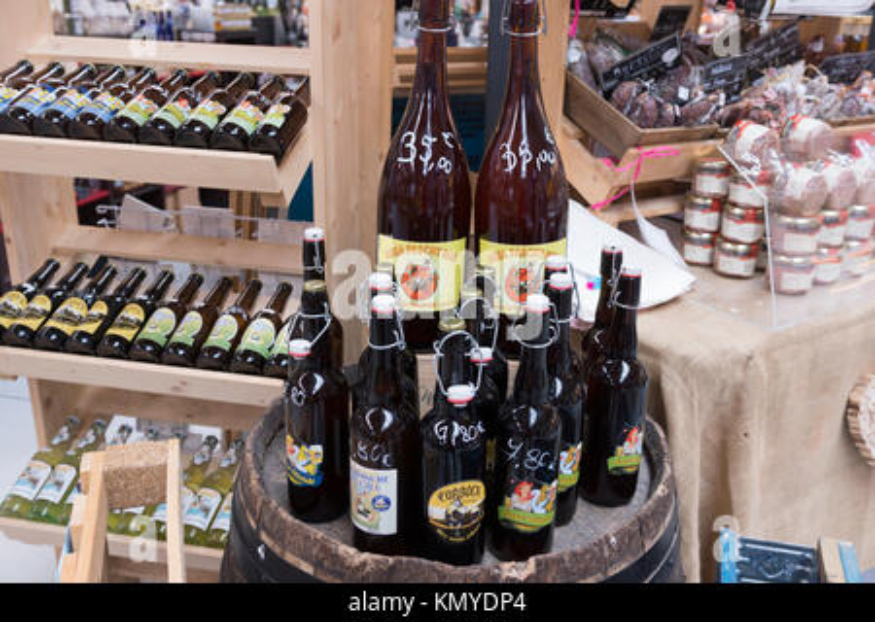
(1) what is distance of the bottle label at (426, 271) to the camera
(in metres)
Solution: 1.74 metres
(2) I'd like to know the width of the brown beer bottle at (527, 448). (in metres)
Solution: 0.08 metres
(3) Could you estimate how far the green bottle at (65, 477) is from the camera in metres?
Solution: 2.45 metres
